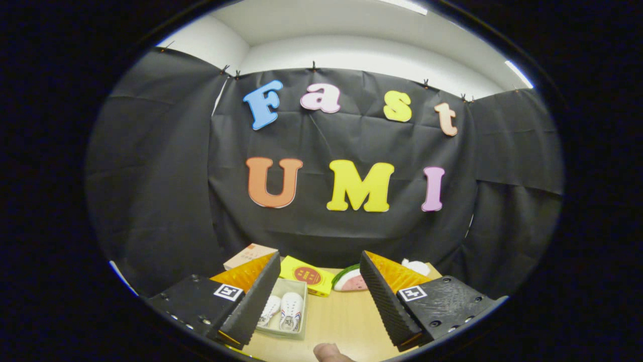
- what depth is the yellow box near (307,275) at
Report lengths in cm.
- about 57.7 cm
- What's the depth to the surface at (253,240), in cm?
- about 82.5 cm
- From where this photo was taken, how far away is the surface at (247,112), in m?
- about 0.776 m
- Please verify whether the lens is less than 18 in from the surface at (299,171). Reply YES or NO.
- NO
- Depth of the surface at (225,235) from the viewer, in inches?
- about 33.3 in
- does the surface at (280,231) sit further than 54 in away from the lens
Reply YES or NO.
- NO
